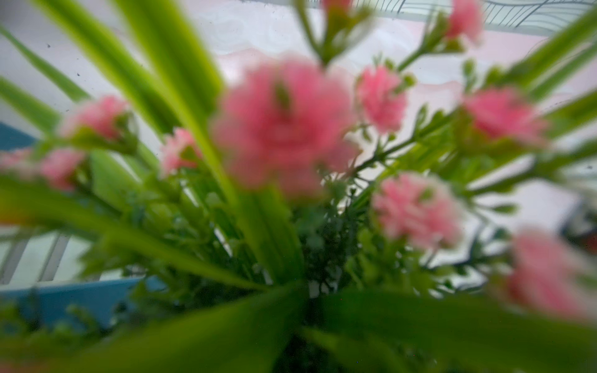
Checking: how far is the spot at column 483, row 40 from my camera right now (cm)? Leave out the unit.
21.6
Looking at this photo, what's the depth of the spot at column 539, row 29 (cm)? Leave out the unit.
23.4
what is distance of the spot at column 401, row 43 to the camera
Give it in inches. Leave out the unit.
8.8
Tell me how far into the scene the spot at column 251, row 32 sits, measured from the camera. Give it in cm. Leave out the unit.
23.6
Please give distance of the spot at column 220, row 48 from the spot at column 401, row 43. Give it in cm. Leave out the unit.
19.5
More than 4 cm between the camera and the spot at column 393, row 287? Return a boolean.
True
